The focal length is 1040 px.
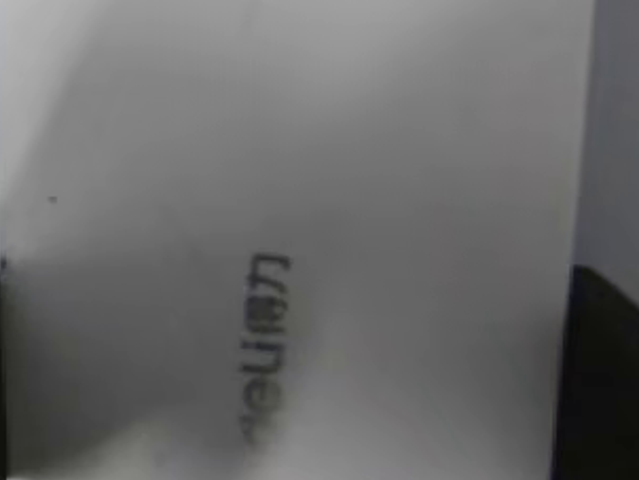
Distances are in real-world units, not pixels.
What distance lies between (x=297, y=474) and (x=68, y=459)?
25 mm

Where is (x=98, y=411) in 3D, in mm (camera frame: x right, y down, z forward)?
(-24, 18, 114)

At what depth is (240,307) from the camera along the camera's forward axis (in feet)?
0.358

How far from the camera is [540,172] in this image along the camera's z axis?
0.341 feet

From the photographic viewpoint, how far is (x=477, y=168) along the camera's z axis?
104 mm

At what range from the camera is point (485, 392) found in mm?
112

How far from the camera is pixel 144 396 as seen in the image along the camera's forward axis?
0.371 feet

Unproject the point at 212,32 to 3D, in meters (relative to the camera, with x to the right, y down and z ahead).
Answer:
(-0.011, -0.020, 0.101)

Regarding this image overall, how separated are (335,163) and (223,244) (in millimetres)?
14

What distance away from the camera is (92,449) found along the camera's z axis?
0.381 feet

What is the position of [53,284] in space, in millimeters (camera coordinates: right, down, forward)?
(-28, 5, 110)

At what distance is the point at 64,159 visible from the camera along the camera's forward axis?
10.6 centimetres

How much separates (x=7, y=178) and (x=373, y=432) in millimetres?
47

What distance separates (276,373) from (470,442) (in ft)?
0.072

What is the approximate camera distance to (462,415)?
11.2 cm

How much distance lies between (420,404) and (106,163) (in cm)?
4.1

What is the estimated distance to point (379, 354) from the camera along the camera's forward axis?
0.110 meters
